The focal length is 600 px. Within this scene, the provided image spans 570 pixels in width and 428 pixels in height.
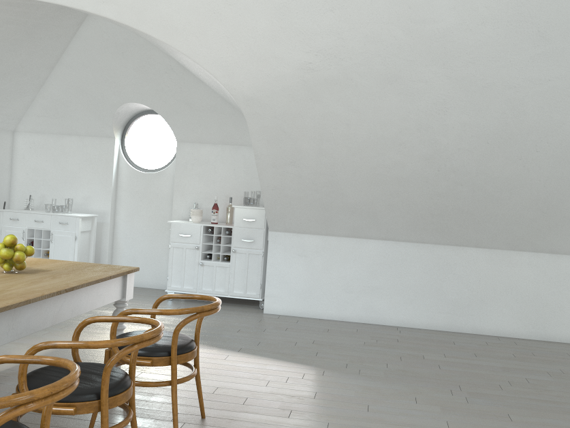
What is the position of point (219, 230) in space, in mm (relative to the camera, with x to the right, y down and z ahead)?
(-774, 198, 7194)

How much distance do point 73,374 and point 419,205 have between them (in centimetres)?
440

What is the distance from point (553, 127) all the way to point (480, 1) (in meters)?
1.38

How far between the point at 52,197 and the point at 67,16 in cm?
259

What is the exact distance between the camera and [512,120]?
4738mm

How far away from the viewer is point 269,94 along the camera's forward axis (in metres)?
4.92

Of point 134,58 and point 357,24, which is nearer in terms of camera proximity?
point 357,24

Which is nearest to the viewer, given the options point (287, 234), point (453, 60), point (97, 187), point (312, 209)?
point (453, 60)

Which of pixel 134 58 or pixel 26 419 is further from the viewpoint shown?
pixel 134 58

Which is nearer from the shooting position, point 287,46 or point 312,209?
point 287,46

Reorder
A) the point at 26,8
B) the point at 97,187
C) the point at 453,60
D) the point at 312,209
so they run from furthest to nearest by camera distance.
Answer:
the point at 97,187
the point at 312,209
the point at 26,8
the point at 453,60

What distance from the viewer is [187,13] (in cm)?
438

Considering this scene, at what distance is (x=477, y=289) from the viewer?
6.31 meters

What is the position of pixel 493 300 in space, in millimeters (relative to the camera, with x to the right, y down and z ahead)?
(2188, 911, 6283)

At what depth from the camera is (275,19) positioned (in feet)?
14.1

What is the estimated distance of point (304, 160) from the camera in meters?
5.55

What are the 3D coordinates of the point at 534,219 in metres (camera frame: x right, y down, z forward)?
(2.40, 0.05, 5.74)

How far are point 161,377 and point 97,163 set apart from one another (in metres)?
4.16

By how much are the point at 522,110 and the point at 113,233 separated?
5263mm

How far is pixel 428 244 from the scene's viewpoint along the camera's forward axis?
6374mm

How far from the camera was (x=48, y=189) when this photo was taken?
7.82m

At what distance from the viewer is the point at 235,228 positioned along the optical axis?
691 centimetres

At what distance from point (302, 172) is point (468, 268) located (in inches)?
82.9
